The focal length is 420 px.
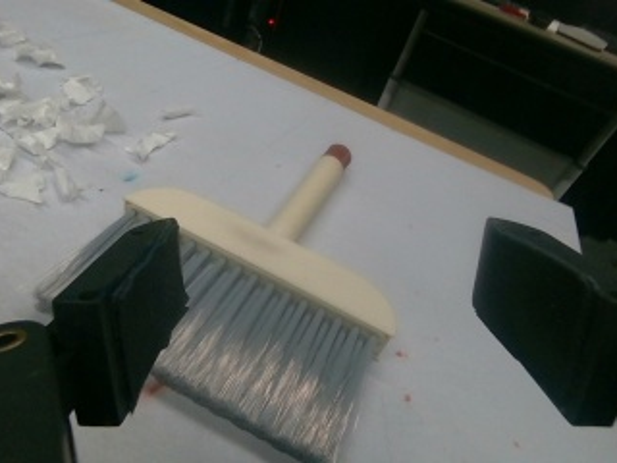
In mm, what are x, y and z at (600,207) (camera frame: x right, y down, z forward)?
(1064, -88, 1547)

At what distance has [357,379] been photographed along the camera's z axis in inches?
8.03

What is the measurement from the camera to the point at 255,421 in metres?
0.173

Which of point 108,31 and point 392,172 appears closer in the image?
point 392,172

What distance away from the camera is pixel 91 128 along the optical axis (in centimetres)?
29.2

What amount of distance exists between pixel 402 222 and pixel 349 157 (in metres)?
0.072

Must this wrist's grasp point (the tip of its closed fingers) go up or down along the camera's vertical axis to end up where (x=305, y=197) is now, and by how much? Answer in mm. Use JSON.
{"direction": "up", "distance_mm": 32}

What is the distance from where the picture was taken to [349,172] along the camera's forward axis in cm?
36.3

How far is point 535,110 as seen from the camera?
1478 millimetres

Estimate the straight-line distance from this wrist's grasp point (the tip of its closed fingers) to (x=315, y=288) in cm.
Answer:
12.4

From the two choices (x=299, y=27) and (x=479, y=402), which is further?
(x=299, y=27)

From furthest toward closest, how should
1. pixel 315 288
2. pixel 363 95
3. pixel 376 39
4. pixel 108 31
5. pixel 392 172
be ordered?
pixel 363 95 → pixel 376 39 → pixel 108 31 → pixel 392 172 → pixel 315 288

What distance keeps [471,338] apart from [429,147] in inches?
9.97

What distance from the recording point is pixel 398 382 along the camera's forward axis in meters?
0.214

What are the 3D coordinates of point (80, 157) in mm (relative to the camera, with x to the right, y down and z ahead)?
(-152, -49, 272)

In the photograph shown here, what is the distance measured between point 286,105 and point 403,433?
33.1 cm

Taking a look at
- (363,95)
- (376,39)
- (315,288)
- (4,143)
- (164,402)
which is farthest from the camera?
(363,95)

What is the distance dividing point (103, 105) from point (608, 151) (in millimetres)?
1658

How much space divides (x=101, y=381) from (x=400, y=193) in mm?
321

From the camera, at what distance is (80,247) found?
0.217 meters

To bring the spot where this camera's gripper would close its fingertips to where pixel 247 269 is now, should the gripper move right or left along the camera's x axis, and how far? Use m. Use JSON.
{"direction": "left", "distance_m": 0.040}

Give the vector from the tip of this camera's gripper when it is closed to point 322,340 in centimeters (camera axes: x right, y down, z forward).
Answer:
(0.2, 4.8, 10.4)

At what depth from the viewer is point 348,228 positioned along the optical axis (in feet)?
0.986

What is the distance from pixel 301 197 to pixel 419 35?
147.5 centimetres

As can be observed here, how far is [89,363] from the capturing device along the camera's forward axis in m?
0.065

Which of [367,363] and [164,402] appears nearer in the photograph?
[164,402]

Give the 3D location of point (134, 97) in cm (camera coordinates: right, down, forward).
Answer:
(-14.9, -11.5, 35.3)
